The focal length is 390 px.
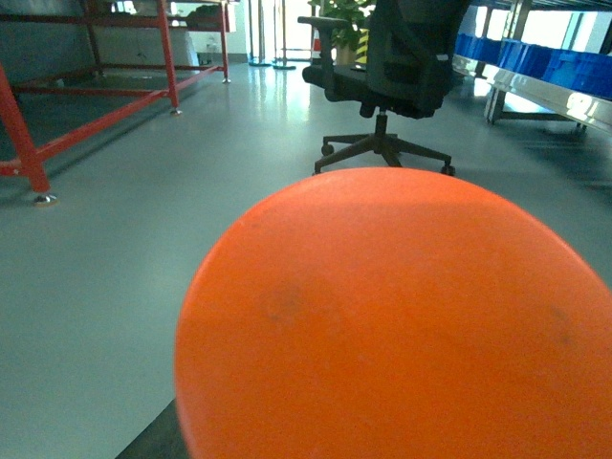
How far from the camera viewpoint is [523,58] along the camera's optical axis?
2048 mm

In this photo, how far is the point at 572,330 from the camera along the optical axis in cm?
7.6

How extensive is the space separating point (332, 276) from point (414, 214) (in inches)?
1.10

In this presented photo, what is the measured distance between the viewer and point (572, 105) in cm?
162.5

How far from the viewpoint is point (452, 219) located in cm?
9.4

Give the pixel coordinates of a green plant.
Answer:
(352,20)

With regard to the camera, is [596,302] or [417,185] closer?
[596,302]

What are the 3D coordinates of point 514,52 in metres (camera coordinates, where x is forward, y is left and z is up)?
(2.135, -1.122, 1.039)

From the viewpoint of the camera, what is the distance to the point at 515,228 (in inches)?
3.67

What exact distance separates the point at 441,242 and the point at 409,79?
1.49m

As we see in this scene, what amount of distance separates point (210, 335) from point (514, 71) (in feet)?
8.20

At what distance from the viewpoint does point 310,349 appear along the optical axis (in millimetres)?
73

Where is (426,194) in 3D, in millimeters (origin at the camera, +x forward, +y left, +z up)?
(101, -30, 11)

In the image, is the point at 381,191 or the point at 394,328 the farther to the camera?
the point at 381,191

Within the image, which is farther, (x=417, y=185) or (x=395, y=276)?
(x=417, y=185)

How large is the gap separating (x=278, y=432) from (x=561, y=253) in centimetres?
7.5

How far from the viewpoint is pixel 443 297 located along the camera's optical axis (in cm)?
8.0

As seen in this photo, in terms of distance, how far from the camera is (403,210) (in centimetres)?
9.6
